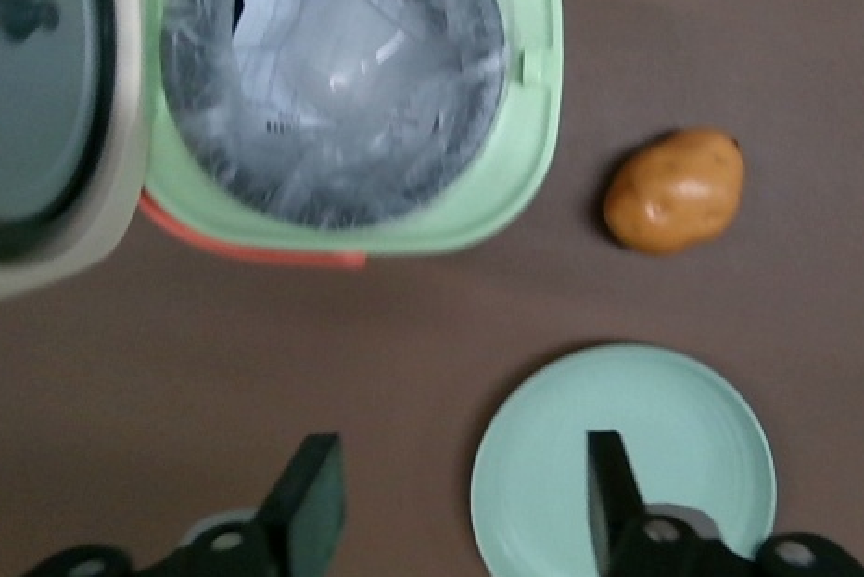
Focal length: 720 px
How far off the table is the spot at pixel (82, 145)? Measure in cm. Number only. 19.6
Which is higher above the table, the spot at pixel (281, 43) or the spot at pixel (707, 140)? spot at pixel (281, 43)
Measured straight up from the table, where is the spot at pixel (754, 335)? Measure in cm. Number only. 0.0
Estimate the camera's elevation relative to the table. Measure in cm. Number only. 47.2
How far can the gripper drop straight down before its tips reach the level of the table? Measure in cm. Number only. 31.9
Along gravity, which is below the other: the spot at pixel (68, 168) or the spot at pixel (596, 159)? spot at pixel (596, 159)
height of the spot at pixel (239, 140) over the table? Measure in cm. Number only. 18.3
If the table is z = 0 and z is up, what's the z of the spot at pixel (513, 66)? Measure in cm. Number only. 18.0
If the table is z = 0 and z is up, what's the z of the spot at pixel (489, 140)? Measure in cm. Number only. 17.1
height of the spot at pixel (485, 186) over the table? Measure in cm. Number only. 16.4
